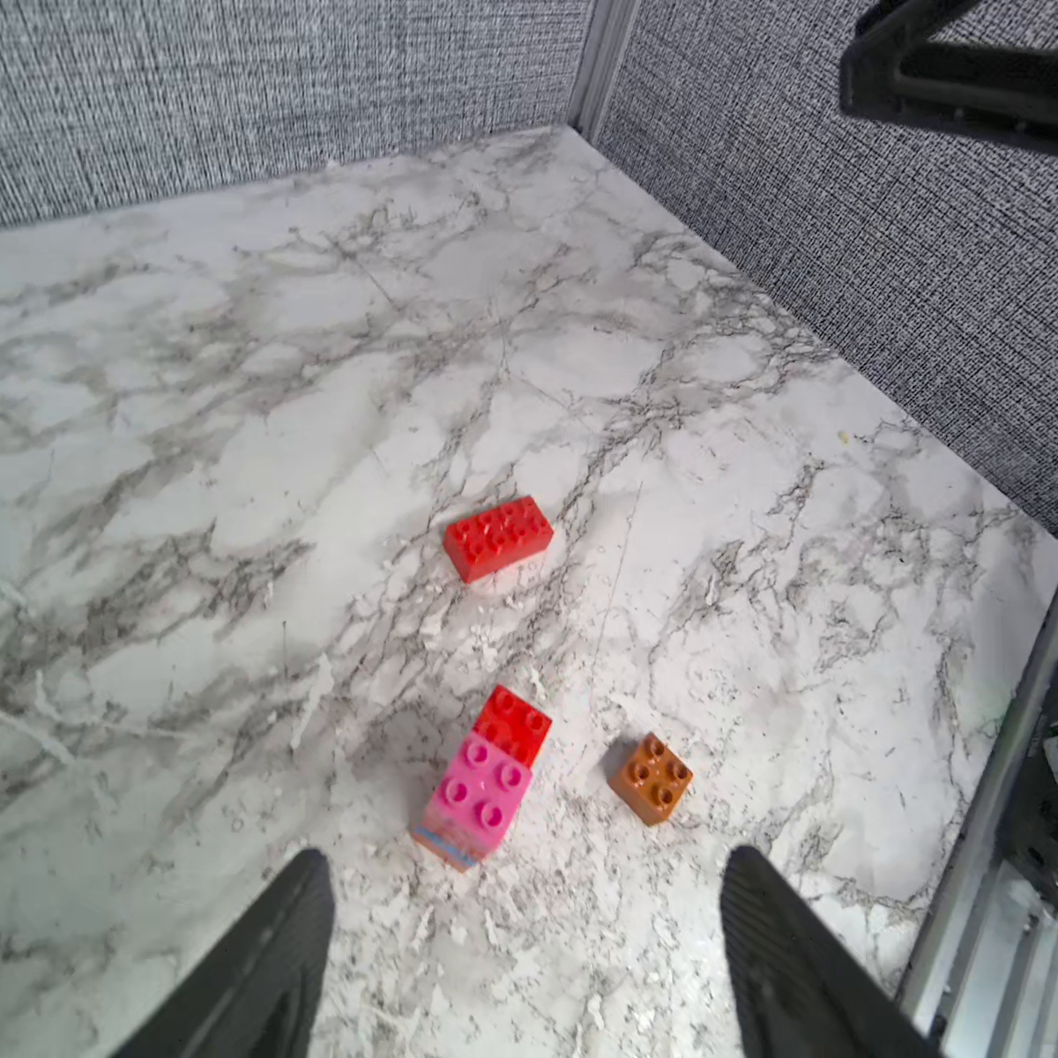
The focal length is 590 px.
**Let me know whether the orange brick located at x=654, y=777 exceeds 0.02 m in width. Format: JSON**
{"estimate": true}

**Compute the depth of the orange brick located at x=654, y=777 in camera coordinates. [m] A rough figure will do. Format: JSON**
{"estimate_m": 0.31}

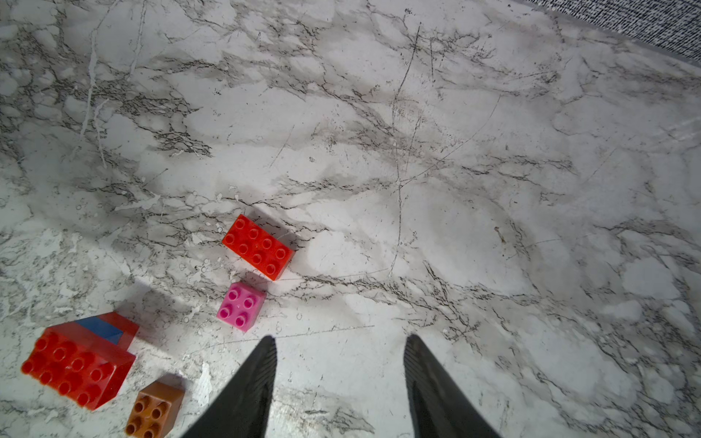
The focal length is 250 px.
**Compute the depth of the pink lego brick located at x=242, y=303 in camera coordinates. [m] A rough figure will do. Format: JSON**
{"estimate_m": 0.23}

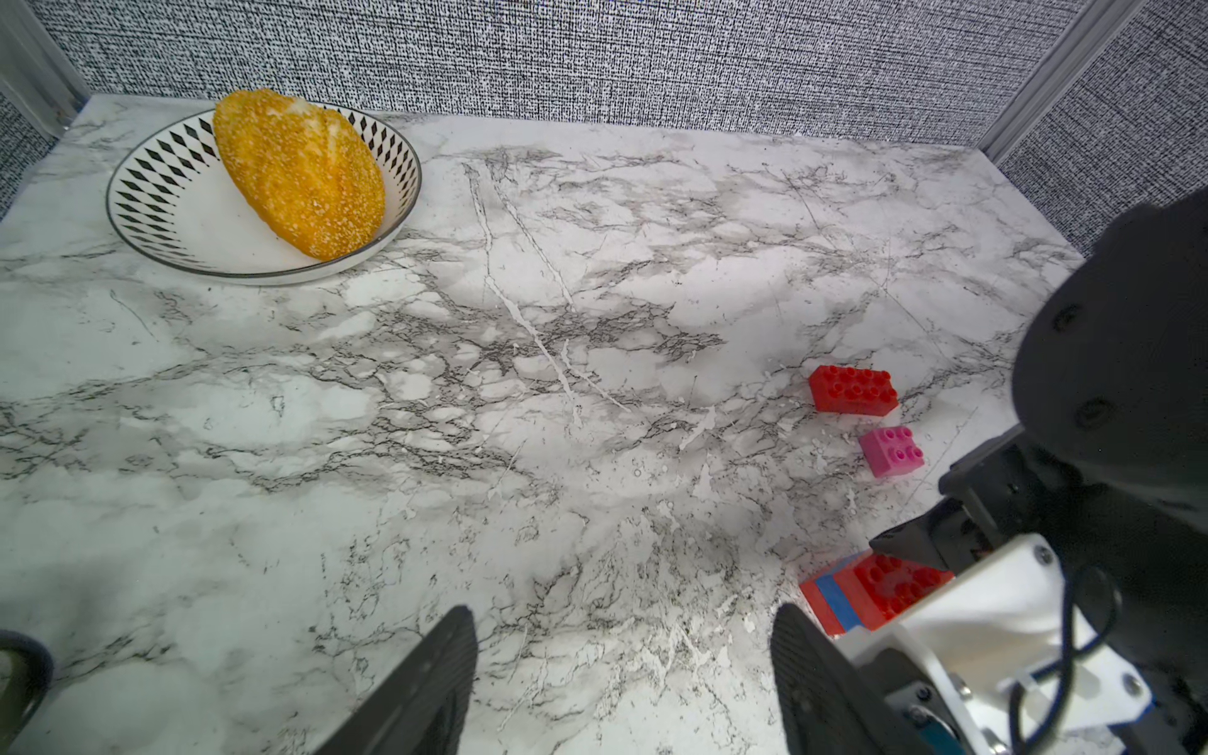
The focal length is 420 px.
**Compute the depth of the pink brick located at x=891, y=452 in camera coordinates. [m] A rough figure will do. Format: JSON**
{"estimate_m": 0.31}

